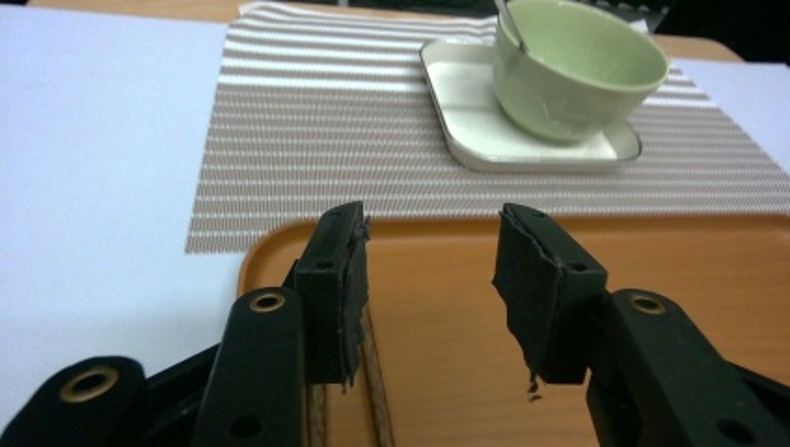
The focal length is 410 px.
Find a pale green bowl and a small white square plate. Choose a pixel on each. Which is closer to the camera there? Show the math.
Pale green bowl: pixel (571, 86), depth ~ 24.5 cm
Small white square plate: pixel (489, 144), depth ~ 29.2 cm
Compare the depths: 24.5 < 29.2
Closer: pale green bowl
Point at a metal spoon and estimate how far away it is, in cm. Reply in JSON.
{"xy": [509, 17], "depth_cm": 28.6}
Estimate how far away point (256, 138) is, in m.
0.265
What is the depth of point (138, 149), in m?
0.244
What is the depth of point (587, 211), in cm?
26.7
